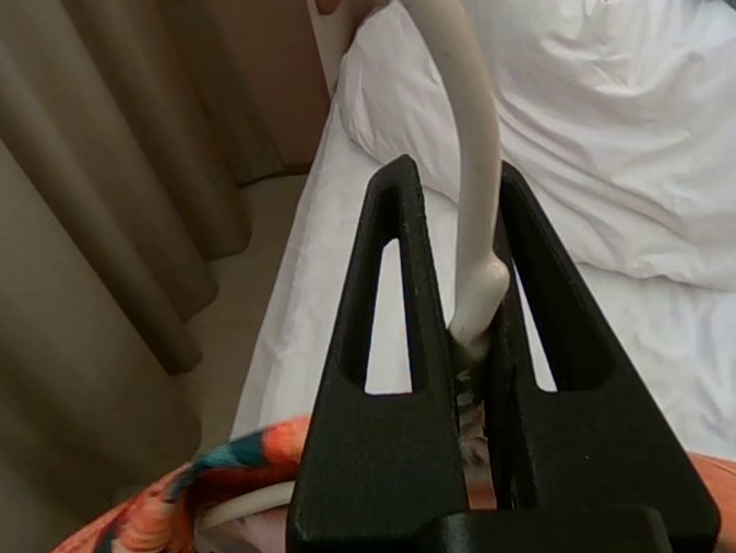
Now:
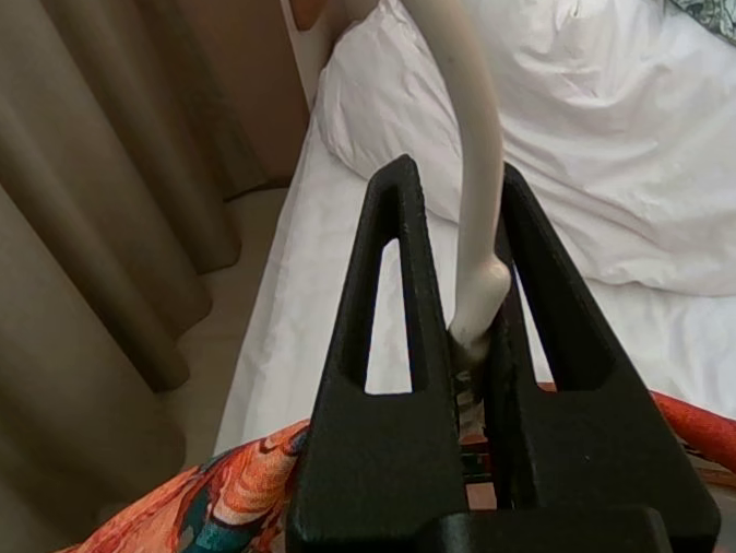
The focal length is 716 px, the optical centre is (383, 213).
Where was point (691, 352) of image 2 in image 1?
[719, 349]
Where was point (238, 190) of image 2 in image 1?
[253, 176]
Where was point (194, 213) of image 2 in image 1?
[213, 199]
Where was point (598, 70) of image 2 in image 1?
[629, 57]
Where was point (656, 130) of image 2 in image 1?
[688, 120]
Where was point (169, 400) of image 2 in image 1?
[183, 383]
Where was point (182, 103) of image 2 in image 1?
[202, 87]
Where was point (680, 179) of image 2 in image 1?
[712, 172]
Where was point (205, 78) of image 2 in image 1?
[226, 62]
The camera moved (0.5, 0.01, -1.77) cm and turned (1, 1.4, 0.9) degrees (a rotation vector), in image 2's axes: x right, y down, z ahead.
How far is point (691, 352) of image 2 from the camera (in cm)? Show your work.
Same point in image 1: (719, 349)
Lens distortion: small
With the camera's turn undone = (719, 349) rotated by (-1, -1.4, -0.9) degrees = (701, 355)
Shift in x = 701 - 691 = 10 px
Pixels from centre = 701 - 383 = 318 px
Depth = (focal length × move right - pixels from centre × move ahead) / shift = (716 × 0.5 - 318 × (-1.77)) / 10 = (358 - (-562.86)) / 10 = 920.86 / 10 = 92.1 cm
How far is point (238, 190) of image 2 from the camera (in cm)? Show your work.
Same point in image 1: (253, 176)
Lens distortion: small
With the camera's turn undone = (253, 176) rotated by (-1, -1.4, -0.9) degrees = (234, 191)
Shift in x = 234 - 238 = -4 px, too small to triangulate
Depth ≈ 232.3 cm
